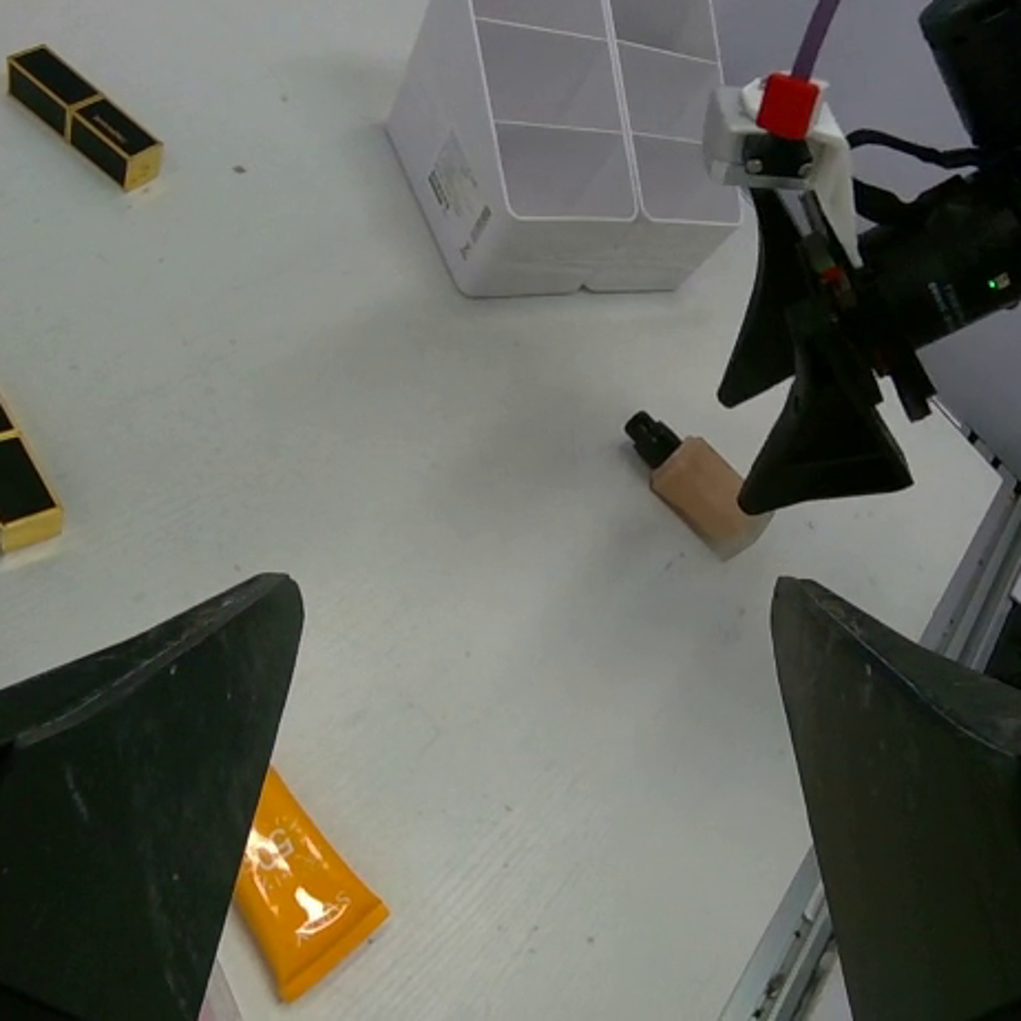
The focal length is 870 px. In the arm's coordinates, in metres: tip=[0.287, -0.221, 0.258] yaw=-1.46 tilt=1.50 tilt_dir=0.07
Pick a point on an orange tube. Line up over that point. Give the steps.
Orange tube: at (310, 911)
Going straight down, the gripper lands at: (253, 860)
Error right in the image ≈ 0.021 m
Error up in the image ≈ -0.018 m
Image right, in the arm's axes = (cos(yaw), sin(yaw)) = (cos(-1.46), sin(-1.46)) = (0.111, -0.994)
Image up, in the arm's axes = (-sin(yaw), cos(yaw)) = (0.994, 0.111)
Move = error right * image right + error up * image up = 0.021 * (0.111, -0.994) + (-0.018) * (0.994, 0.111) = (-0.016, -0.023) m
Target = tip + move = (0.287, -0.221) + (-0.016, -0.023) = (0.271, -0.244) m
Distance to move = sqrt((-0.016)^2 + (-0.023)^2) = 0.028 m
Lined up before moving (within 0.02 m)? 0.028 >= 0.02, so no
